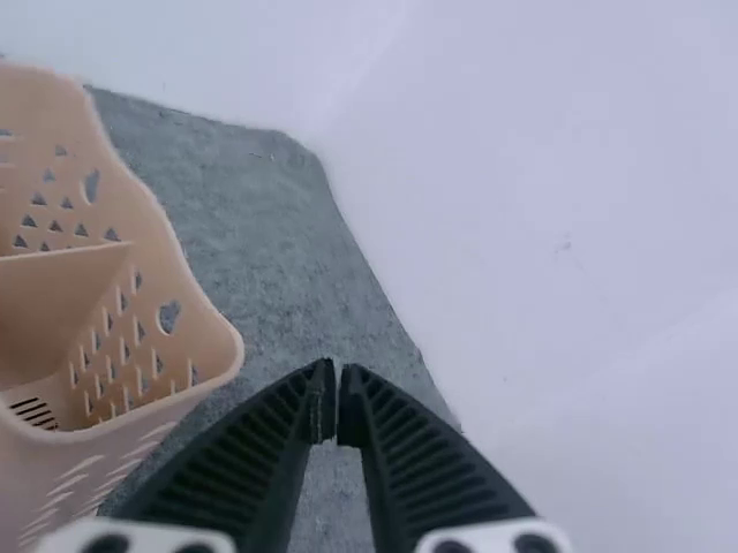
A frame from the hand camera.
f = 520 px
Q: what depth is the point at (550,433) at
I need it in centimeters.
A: Around 50.8 centimeters.
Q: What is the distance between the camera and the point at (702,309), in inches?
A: Around 16.5 inches.
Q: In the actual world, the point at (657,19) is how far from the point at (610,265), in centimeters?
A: Around 21.0 centimeters.
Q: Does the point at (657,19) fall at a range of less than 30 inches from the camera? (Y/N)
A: Y.
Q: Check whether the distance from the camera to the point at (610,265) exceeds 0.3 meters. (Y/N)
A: Y.
